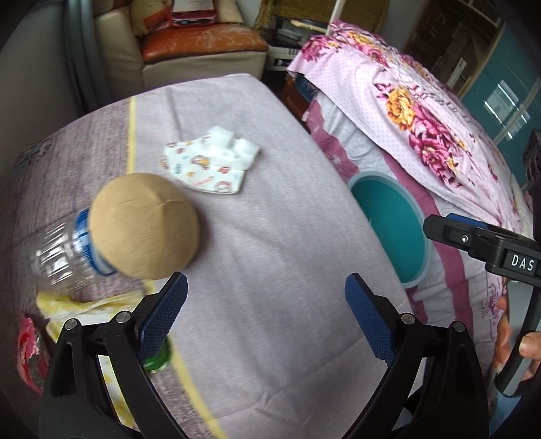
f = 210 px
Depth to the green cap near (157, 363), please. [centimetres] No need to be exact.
~13 cm

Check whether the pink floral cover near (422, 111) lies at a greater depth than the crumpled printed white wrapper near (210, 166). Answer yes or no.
yes

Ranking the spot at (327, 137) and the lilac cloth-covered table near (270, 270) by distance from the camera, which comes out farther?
the spot at (327, 137)

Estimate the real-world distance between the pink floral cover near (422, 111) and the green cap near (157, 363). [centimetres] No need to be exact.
~65 cm

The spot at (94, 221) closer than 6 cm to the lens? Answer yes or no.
no

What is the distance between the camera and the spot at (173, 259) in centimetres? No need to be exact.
~14 cm

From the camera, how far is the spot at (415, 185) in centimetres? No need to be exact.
~40 cm

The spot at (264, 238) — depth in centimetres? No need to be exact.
~20 cm

